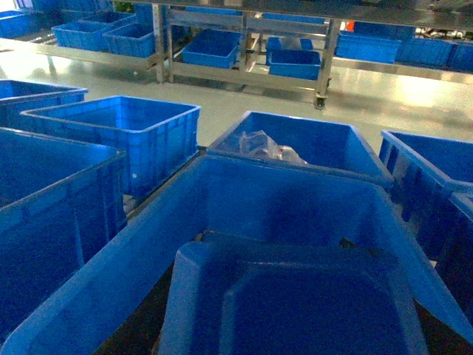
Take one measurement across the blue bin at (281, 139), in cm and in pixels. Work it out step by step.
True size ≈ 34.9 cm
Opposite edges: (228, 129), (378, 159)
Size in the image = √((378 - 228)² + (159 - 129)²) = 153 px
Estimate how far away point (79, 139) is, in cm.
66.5
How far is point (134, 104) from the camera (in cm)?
103.1
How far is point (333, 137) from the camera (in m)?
0.946
